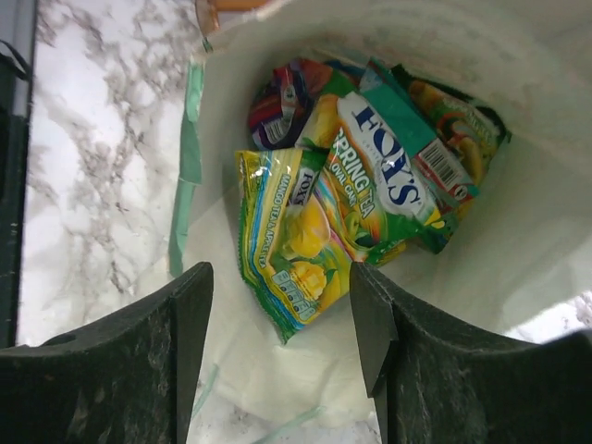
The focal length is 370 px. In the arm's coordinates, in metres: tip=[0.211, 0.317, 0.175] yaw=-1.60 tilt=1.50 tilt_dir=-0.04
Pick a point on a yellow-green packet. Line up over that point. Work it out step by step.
Yellow-green packet: at (291, 250)
Spot straight below the gripper: (248, 366)
Error right in the image: about 0.017 m
Error up in the image: about 0.051 m
Image right, in the arm's axes = (cos(yaw), sin(yaw)) = (cos(-1.60), sin(-1.60)) = (-0.029, -1.000)
Image up, in the arm's axes = (-sin(yaw), cos(yaw)) = (1.000, -0.029)
Move = error right * image right + error up * image up = 0.017 * (-0.029, -1.000) + 0.051 * (1.000, -0.029) = (0.051, -0.018) m
Goal = tip + move = (0.211, 0.317) + (0.051, -0.018) = (0.262, 0.299) m
Distance to move = sqrt(0.051^2 + (-0.018)^2) = 0.054 m
Lined up before moving (within 0.02 m)? 0.054 >= 0.02, so no
